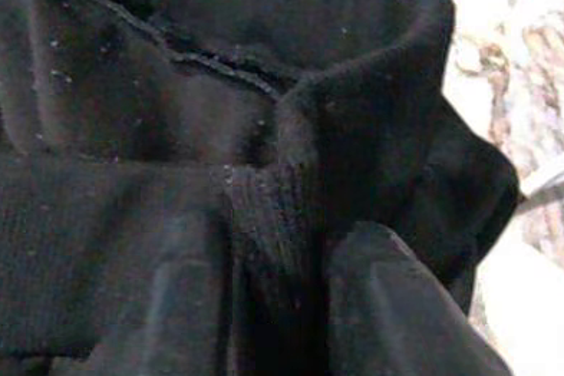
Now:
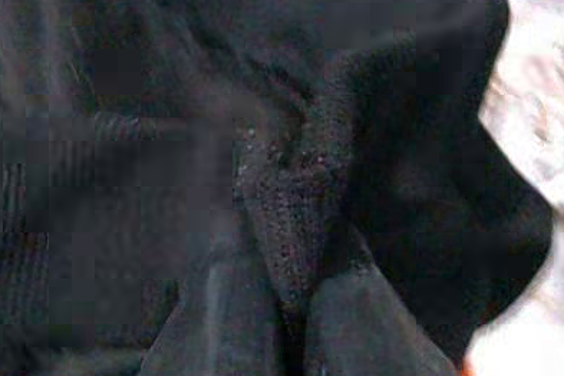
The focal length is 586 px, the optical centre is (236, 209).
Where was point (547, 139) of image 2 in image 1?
[559, 108]
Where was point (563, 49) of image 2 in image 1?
out of view
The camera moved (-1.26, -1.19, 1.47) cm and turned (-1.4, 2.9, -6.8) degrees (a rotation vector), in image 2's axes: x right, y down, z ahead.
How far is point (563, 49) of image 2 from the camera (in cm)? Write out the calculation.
In image 1: out of view, so can't triangulate
Depth by eye ≈ 93.8 cm
